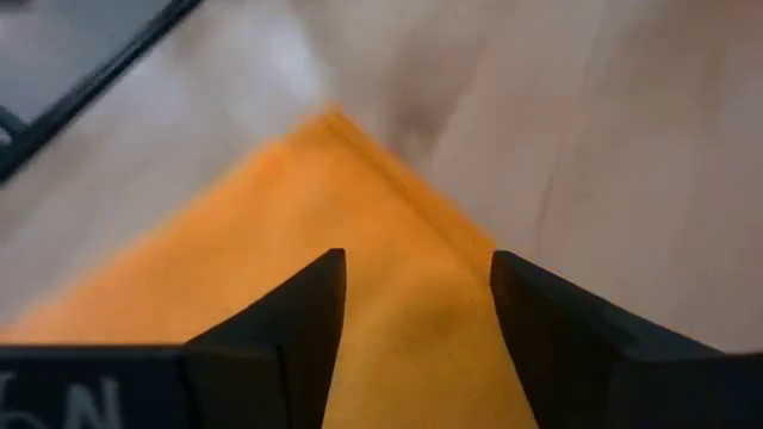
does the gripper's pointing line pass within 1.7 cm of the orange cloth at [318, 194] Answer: no
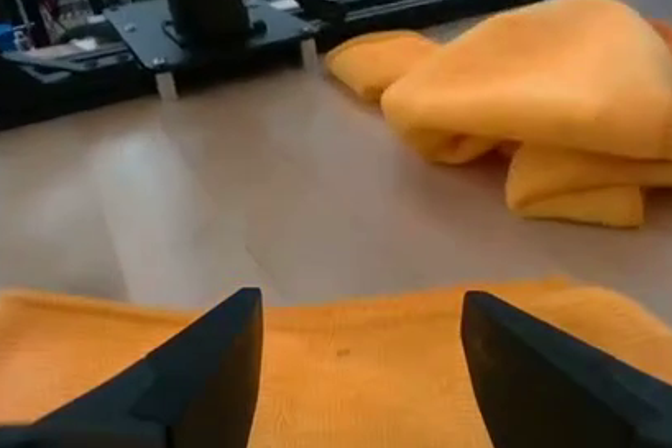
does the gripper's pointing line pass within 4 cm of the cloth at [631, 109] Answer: no
